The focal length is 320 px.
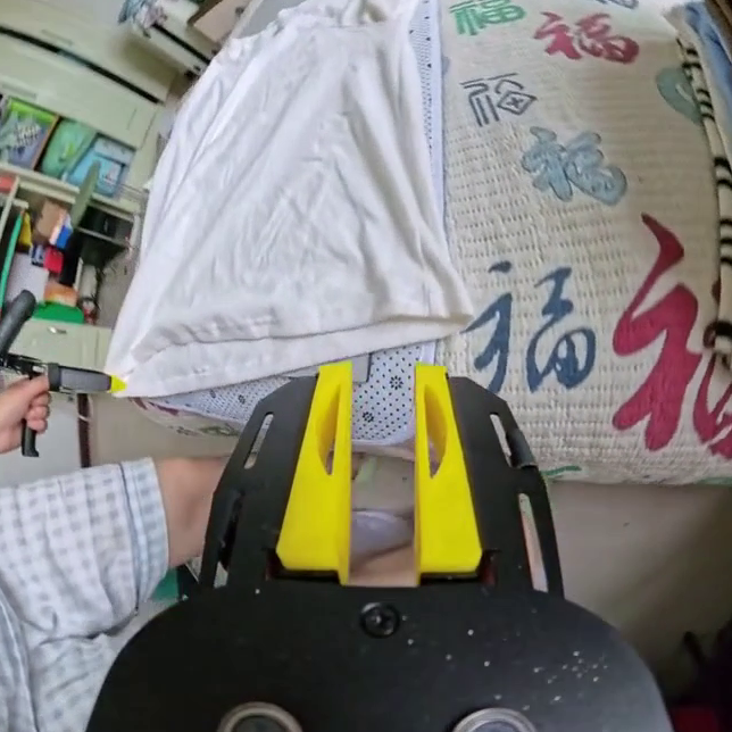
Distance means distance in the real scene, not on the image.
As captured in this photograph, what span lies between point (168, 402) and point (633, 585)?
3.944ft

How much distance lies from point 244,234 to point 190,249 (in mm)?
121

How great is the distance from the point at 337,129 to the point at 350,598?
44.6 centimetres

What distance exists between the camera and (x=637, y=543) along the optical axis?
22.59 inches

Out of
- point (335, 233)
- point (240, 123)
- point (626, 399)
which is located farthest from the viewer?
point (240, 123)

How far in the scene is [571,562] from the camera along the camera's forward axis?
658 millimetres

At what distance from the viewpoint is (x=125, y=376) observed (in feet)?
1.584

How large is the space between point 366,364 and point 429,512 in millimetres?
230

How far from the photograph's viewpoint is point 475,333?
26.9cm

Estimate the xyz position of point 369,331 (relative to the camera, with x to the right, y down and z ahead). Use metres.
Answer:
(0.003, -0.032, 0.291)

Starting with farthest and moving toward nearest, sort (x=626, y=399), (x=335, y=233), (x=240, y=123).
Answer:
(x=240, y=123), (x=335, y=233), (x=626, y=399)

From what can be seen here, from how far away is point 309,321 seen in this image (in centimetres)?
31.4

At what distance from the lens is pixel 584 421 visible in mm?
231

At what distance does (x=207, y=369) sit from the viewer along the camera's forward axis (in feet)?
1.276

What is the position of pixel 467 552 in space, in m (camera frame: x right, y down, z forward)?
(0.021, 0.039, 0.058)

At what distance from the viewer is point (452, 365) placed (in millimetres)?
272

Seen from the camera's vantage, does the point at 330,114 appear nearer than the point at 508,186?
No

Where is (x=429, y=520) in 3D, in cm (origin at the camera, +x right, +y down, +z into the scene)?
(1.4, 3.4, 6.5)

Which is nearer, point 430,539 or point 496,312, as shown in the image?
point 430,539

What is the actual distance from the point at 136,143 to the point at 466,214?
2956 millimetres

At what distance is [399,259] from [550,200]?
0.152 meters

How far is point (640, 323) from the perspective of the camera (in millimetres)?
199

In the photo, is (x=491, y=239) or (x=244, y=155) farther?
(x=244, y=155)
